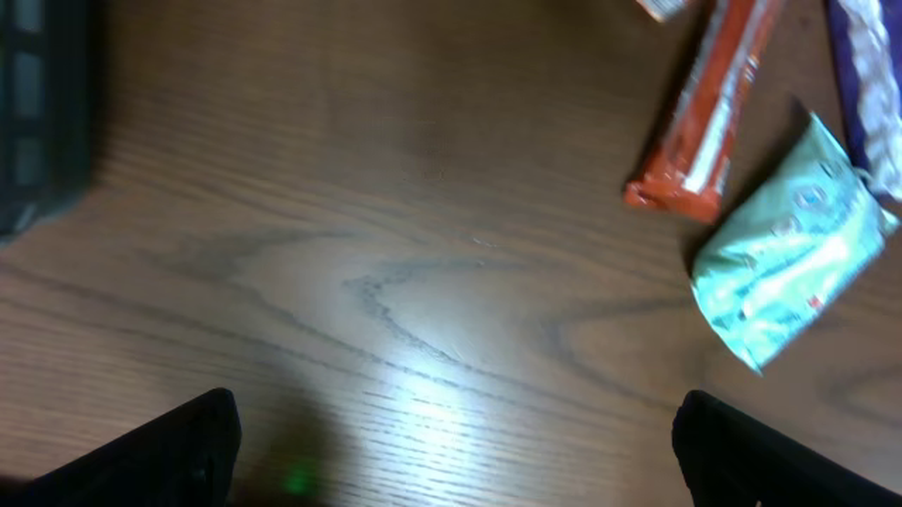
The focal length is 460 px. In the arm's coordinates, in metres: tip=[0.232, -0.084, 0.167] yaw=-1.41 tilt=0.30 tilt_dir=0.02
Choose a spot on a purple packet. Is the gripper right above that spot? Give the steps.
Purple packet: at (878, 107)
Spot straight below the gripper: (439, 264)
Offset right in the image ≈ 0.224 m
Offset up in the image ≈ 0.088 m
Image right, in the arm's axes = (cos(yaw), sin(yaw)) = (cos(-1.41), sin(-1.41)) = (0.160, -0.987)
Image up, in the arm's axes = (-sin(yaw), cos(yaw)) = (0.987, 0.160)
Move = offset right × image right + offset up × image up = 0.224 × (0.160, -0.987) + 0.088 × (0.987, 0.160) = (0.123, -0.207) m
Target = tip + move = (0.232, -0.084) + (0.123, -0.207) = (0.355, -0.291) m
Distance to move = √(0.123² + (-0.207)²) = 0.241 m
Lined up (within 0.02 m)? 0.241 ≥ 0.02, so no
